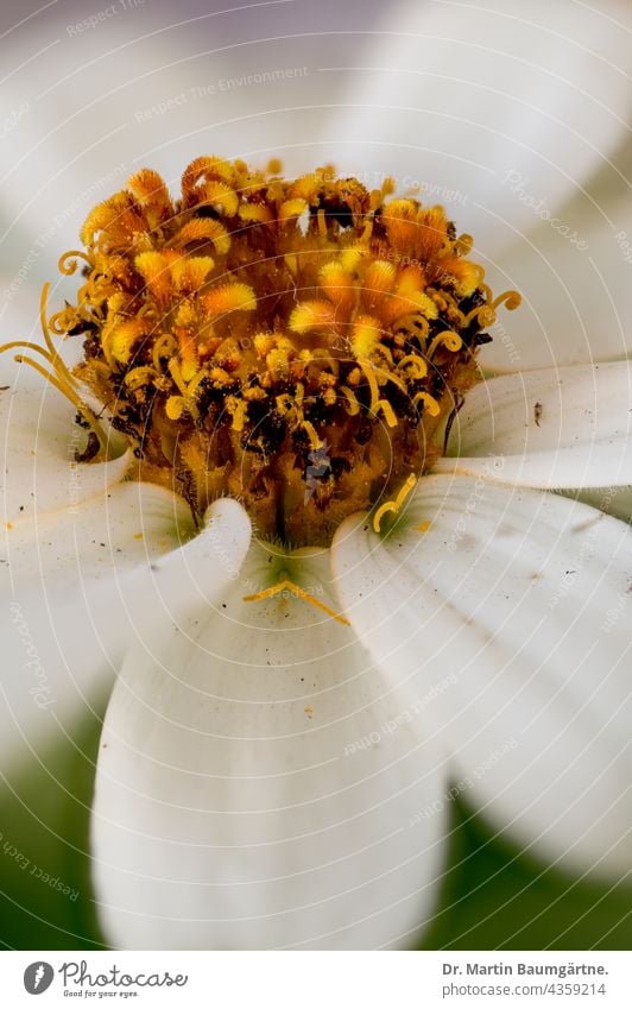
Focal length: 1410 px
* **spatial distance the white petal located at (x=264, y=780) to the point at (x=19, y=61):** 1 in
